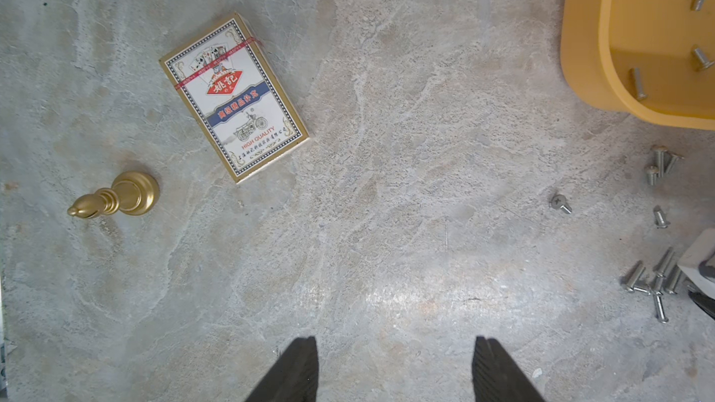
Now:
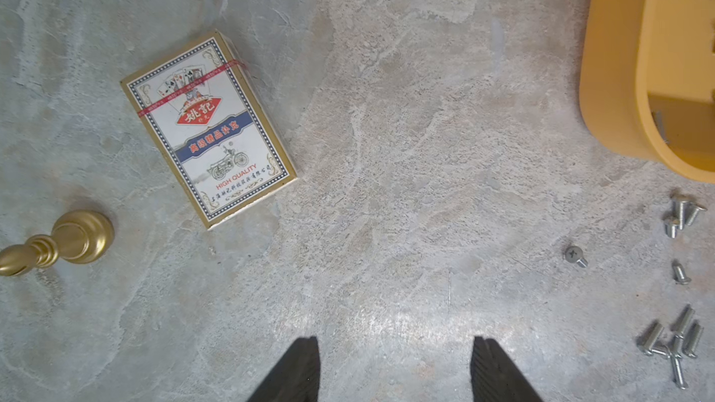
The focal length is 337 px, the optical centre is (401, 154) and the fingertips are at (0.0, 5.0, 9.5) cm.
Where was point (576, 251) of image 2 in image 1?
[561, 199]
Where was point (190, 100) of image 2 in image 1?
[217, 73]
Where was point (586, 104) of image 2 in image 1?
[566, 64]
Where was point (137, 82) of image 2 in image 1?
[173, 60]
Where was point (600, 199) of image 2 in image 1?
[584, 152]
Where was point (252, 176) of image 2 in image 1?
[271, 137]
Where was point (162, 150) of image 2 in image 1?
[195, 117]
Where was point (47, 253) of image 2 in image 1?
[111, 203]
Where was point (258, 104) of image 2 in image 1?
[274, 75]
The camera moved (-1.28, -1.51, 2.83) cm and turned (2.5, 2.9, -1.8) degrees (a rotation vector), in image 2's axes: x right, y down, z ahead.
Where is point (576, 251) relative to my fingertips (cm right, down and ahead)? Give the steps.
Match in image 1: (561, 199)
Lens distortion: small
Corrected for the turn = (561, 199) rotated by (-2.5, -2.9, 1.8) degrees = (540, 218)
Disparity in x = 540 − 576 = -36 px
Pixels from centre = 540 − 401 = 139 px
Depth = (focal length × move right − pixels from centre × move ahead) ÷ disparity = (337 × (-1.28) − 139 × 2.83) ÷ (-36) = (-431.36 − 393.37) ÷ (-36) = -824.73 ÷ (-36) = 22.9 cm
Right of the camera ≈ 12.0 cm
Down from the camera ≈ 6.2 cm
From the fingertips = (right, down, depth) − fingertips = (12.0, 6.2, 22.9) − (0.0, 5.0, 9.5) = (12.0, 1.2, 13.4) cm
Between the fingers? no
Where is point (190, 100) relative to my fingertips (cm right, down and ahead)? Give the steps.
Match in image 1: (217, 73)
Lens distortion: small, but non-square pixels can throw off triangulation
Depth by eye ≈ 18.0 cm
Right of the camera ≈ -11.2 cm
Down from the camera ≈ -2.7 cm
From the fingertips = (right, down, depth) − fingertips = (-11.2, -2.7, 18.0) − (0.0, 5.0, 9.5) = (-11.2, -7.7, 8.5) cm
Between the fingers? no
